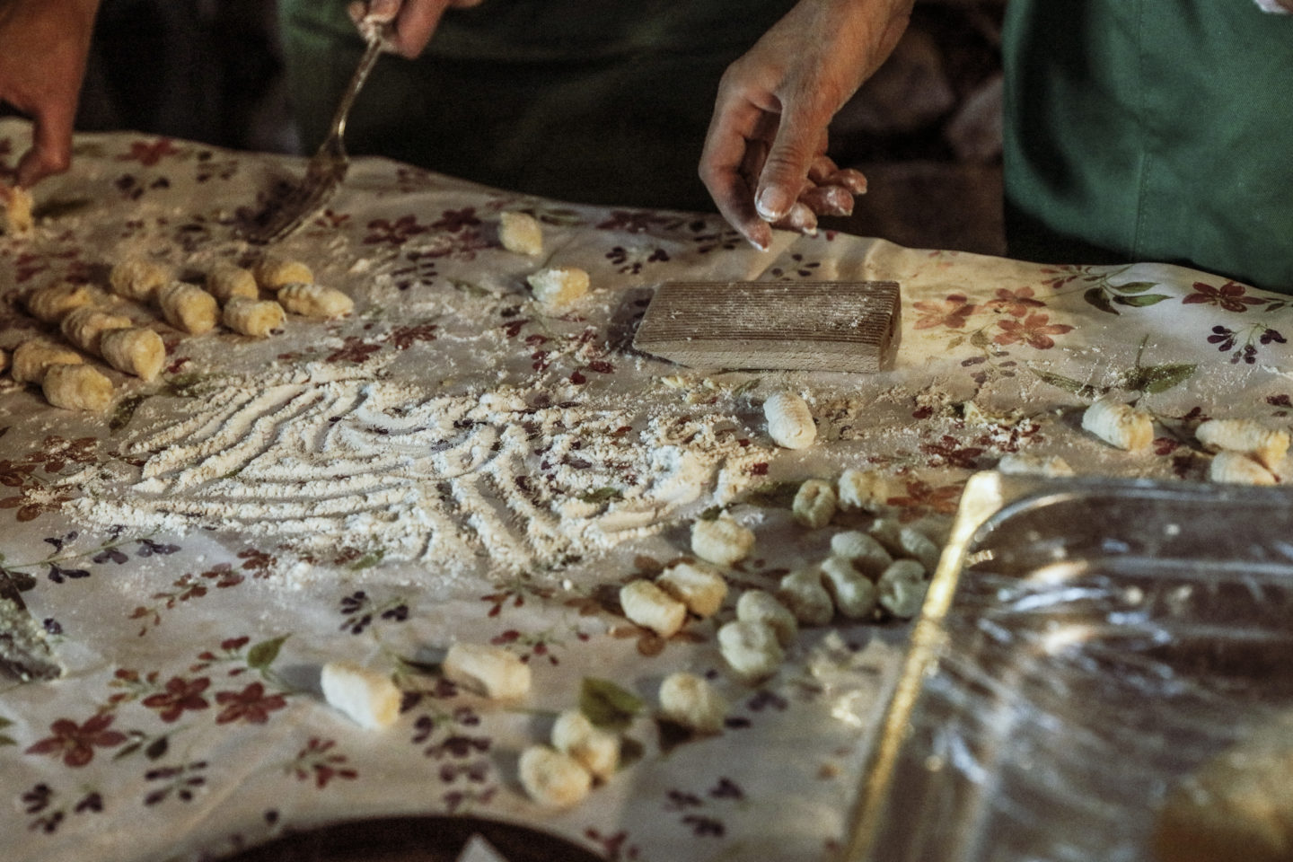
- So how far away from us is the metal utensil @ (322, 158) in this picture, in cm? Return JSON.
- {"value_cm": 106.7}
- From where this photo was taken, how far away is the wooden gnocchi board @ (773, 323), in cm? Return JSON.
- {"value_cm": 84.6}
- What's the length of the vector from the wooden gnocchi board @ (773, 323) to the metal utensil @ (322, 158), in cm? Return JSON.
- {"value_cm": 35.5}
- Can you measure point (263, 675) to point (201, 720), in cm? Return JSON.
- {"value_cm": 3.0}
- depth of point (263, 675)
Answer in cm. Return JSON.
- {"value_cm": 70.2}
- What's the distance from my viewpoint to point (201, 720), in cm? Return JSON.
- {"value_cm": 68.5}
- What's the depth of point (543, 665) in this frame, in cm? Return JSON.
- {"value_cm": 69.4}
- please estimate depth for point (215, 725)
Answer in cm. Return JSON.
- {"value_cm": 68.2}
